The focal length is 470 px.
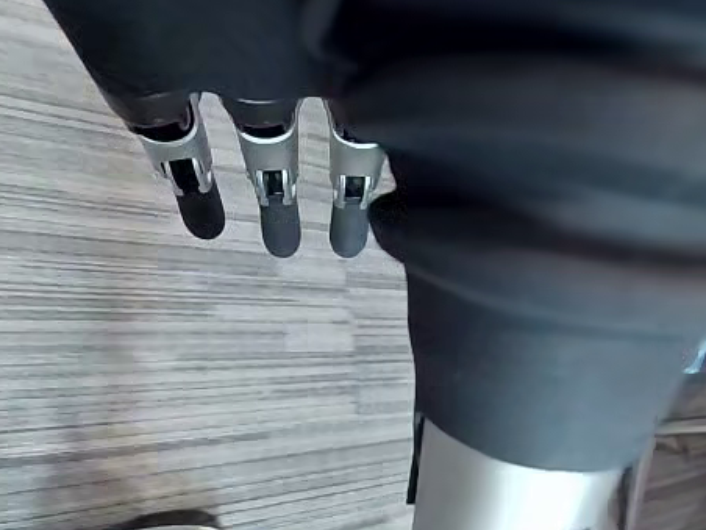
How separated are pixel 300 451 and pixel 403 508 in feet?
0.57

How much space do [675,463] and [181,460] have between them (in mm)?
986

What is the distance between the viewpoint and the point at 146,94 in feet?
0.31

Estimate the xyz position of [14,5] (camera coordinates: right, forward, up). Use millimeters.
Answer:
(-349, 531, 265)

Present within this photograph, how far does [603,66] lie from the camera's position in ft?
0.17

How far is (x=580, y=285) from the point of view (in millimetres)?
60

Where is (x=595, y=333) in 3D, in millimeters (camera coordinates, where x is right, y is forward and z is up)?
(34, 64, -10)

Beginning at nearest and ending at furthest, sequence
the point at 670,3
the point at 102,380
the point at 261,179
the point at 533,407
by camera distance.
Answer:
the point at 670,3 < the point at 533,407 < the point at 261,179 < the point at 102,380

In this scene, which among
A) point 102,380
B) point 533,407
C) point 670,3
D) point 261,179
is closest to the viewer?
point 670,3

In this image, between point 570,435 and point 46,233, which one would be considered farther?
point 46,233

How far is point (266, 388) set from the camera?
55.1cm

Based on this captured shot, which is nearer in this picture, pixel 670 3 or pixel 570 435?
pixel 670 3

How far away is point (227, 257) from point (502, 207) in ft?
1.75

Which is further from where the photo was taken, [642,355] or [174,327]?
[174,327]

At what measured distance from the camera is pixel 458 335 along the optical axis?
0.234 ft

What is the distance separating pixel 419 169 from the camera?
68 millimetres

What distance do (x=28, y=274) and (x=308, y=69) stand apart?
498 millimetres

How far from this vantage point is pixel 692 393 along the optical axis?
1012 mm

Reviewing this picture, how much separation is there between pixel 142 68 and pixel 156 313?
47.3 cm

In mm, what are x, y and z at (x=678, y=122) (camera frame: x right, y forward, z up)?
(36, 53, 15)

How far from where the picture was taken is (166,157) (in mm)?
140

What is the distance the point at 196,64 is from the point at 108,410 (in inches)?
18.91

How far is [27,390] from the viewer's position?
1.459 ft
